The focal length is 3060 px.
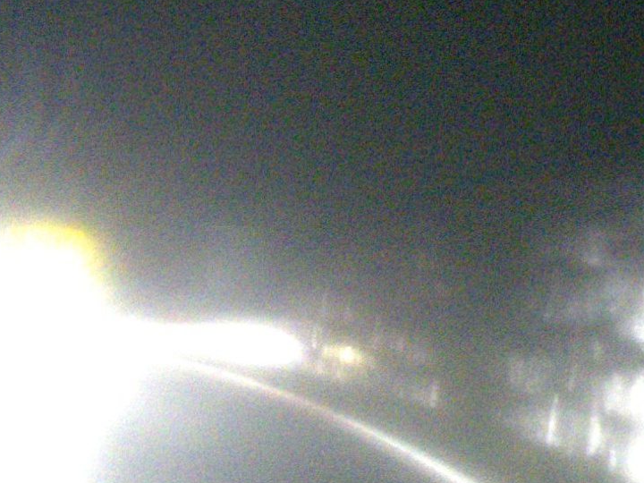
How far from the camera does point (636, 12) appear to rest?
5091 centimetres

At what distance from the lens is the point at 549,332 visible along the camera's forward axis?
31.6m

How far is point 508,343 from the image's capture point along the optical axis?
34.0 meters

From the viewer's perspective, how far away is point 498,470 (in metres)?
25.5

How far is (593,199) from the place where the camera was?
30.1 metres

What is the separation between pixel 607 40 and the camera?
4954 cm

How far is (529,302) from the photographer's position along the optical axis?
32816 mm

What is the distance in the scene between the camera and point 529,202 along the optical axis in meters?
33.7

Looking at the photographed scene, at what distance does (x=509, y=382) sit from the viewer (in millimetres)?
33289
